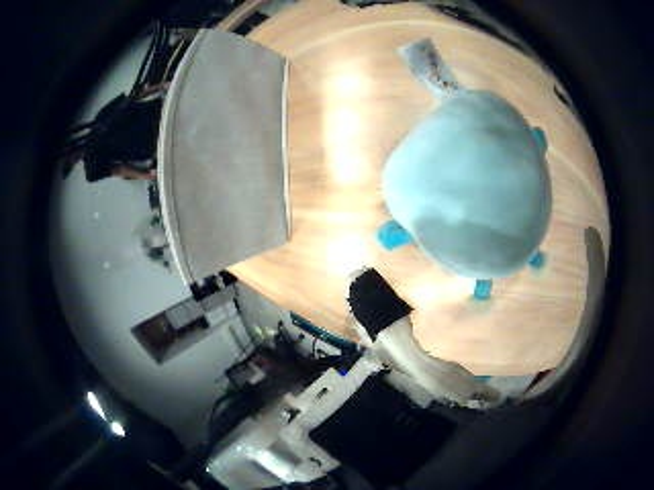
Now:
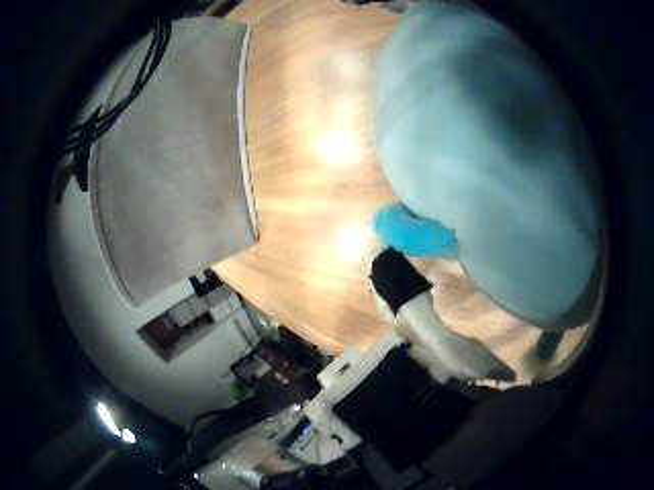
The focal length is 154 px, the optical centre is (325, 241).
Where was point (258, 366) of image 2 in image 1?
[252, 374]
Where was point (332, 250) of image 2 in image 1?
[346, 244]
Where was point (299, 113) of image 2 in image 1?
[331, 156]
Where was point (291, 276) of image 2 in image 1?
[312, 266]
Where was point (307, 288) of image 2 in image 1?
[325, 275]
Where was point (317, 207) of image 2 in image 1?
[339, 216]
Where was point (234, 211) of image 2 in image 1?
[277, 212]
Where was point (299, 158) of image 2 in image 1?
[329, 185]
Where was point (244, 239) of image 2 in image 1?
[280, 238]
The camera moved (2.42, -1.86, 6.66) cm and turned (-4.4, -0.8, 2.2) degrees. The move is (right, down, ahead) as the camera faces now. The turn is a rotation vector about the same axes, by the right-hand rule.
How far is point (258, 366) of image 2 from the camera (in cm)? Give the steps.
Match in image 1: (252, 374)
Lens distortion: too large to triangulate
Depth ≈ 202.9 cm
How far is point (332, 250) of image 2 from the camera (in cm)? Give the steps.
Match in image 1: (346, 244)
Lens distortion: small
With the camera's turn undone = (346, 244) rotated by (4.4, 0.8, -2.2) degrees = (348, 231)
Shift in y = 231 - 250 = -19 px
Pixels from centre = 231 - 241 = -10 px
Depth = (focal length × move down - pixels from centre × move ahead) / shift = (154 × (-1.86) - (-10) × 6.66) / (-19) = (-286.44 - (-66.6)) / (-19) = -219.84 / (-19) = 11.6 cm
